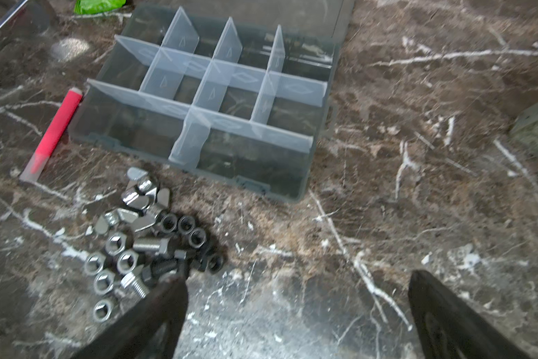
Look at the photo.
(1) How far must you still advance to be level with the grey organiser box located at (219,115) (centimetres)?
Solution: That'd be 19.2 cm.
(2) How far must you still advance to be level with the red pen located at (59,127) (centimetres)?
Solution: That'd be 25.3 cm.
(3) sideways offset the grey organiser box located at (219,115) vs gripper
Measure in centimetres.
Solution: About 8.8 cm to the left, I think.
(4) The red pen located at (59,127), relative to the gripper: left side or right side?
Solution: Pretty sure it's left.
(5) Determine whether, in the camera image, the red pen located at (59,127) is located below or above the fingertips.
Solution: The red pen located at (59,127) appears above the fingertips in the camera image.
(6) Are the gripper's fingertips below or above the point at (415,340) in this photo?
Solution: In the photo, the gripper's fingertips are above the point at (415,340).
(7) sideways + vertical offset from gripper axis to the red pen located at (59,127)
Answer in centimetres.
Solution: Go 34.0 cm to the left and 3.3 cm down.
